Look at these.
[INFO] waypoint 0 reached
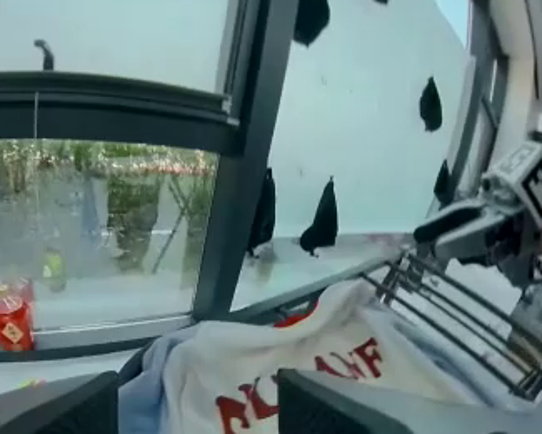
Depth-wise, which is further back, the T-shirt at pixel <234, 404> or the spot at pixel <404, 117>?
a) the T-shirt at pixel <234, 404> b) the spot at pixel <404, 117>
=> b
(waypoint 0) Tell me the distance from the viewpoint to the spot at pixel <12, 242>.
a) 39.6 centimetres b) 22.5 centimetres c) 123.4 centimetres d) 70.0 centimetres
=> a
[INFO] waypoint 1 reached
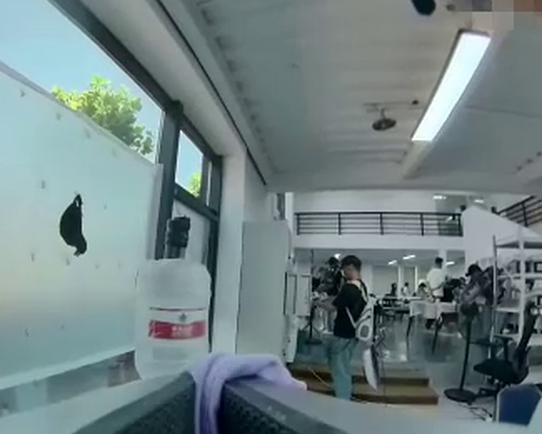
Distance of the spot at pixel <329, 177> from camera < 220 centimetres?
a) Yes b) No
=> b
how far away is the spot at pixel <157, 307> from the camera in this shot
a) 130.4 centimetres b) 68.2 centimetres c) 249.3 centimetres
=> b
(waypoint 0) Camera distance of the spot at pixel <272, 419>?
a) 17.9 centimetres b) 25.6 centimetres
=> a
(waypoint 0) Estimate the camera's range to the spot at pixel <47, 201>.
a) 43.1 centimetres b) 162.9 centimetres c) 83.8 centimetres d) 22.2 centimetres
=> a
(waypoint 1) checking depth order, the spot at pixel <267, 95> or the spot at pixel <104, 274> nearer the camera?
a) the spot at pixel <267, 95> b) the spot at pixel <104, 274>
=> b
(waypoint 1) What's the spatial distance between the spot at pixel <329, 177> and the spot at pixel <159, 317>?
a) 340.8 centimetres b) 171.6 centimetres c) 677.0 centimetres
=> a
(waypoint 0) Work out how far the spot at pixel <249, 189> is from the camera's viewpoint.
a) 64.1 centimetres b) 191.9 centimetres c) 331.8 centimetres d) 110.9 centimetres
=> a
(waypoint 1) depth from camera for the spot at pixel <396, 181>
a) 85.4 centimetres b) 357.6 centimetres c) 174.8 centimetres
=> b
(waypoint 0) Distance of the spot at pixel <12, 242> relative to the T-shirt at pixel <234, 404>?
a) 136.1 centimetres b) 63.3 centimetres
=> b
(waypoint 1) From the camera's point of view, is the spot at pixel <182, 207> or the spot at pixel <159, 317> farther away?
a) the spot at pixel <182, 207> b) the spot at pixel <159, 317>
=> a
